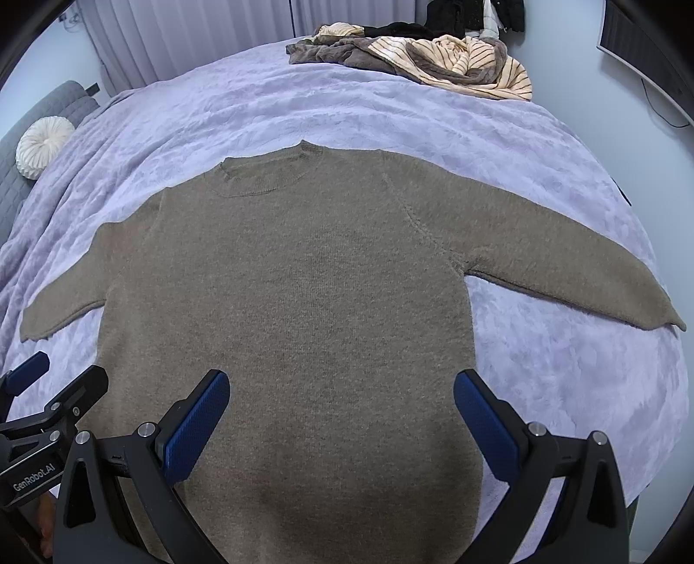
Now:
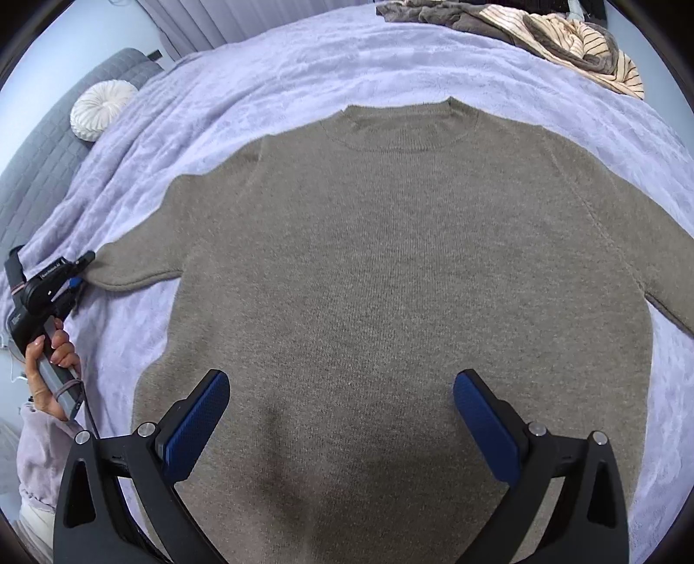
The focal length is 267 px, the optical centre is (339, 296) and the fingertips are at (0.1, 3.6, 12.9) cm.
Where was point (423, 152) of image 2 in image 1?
[269, 193]
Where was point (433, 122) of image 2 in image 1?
[284, 165]
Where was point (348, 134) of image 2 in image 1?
[220, 184]
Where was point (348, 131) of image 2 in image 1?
[221, 181]
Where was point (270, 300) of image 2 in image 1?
[157, 312]
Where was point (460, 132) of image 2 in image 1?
[304, 170]
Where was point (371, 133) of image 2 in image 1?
[236, 182]
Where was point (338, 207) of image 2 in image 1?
[203, 244]
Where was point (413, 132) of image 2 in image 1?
[265, 177]
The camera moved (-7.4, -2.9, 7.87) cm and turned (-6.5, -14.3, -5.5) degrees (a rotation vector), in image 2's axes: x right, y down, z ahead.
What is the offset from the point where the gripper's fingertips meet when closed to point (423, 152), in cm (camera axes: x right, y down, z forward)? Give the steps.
Match in image 1: (269, 193)
Lens distortion: too large to triangulate
Depth by eye ~ 21.4 cm
Right of the camera ~ 7.7 cm
Down from the camera ~ -13.3 cm
Offset = (right, down, depth) - fingertips = (7.7, -13.3, 21.4) - (0.1, 3.6, 12.9) = (7.6, -16.9, 8.5) cm
Would the fingertips close on that exact spot? no
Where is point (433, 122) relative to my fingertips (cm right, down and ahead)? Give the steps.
Match in image 1: (284, 165)
Lens distortion: too large to triangulate
Depth by eye ~ 22.2 cm
Right of the camera ~ 9.8 cm
Down from the camera ~ -18.1 cm
Offset = (right, down, depth) - fingertips = (9.8, -18.1, 22.2) - (0.1, 3.6, 12.9) = (9.7, -21.7, 9.3) cm
Would the fingertips close on that exact spot? no
